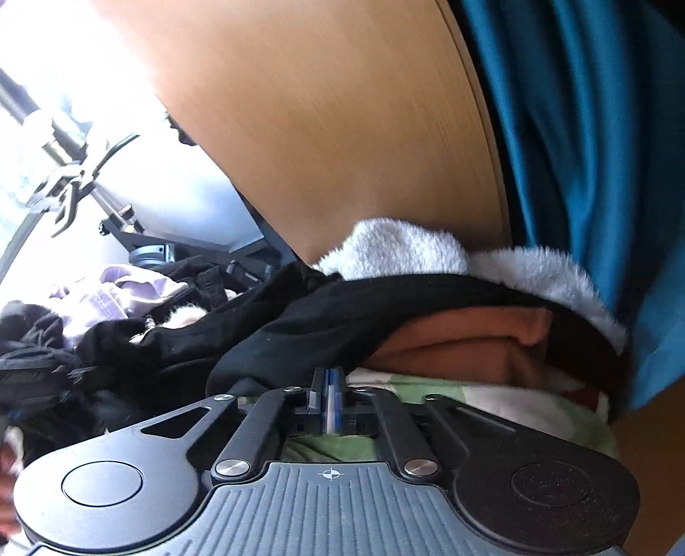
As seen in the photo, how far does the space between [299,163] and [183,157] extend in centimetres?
95.6

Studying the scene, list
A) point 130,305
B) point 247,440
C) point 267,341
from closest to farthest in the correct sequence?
point 247,440, point 267,341, point 130,305

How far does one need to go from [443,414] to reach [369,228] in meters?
0.330

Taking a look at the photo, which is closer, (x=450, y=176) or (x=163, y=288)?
(x=450, y=176)

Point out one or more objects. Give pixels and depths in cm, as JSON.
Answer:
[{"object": "fluffy white fleece", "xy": [402, 247], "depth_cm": 34.9}]

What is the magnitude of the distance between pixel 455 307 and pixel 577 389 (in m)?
0.133

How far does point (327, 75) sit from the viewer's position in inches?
10.55

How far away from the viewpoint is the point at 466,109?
269 mm

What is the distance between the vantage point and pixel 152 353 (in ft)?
0.970

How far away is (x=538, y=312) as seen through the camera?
0.618 ft

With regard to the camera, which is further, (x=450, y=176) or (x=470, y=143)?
(x=450, y=176)

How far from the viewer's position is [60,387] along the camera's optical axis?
263mm

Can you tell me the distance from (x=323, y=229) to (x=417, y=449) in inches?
16.76

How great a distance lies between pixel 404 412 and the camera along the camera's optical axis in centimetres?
7.9

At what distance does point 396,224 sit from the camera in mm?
378

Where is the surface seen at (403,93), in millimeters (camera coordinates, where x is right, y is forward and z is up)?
(79, 272, 210)

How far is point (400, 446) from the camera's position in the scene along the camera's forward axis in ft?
0.208

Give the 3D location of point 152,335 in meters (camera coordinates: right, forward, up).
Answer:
(-0.188, 0.310, -0.041)
